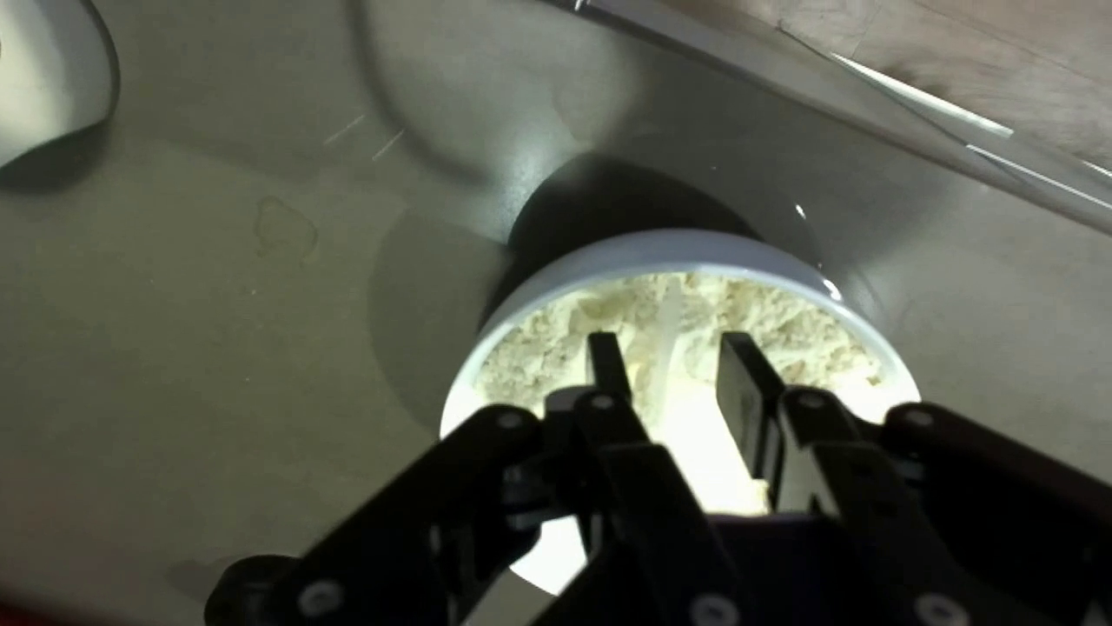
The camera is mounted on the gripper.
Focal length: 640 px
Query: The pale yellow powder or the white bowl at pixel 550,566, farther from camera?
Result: the white bowl
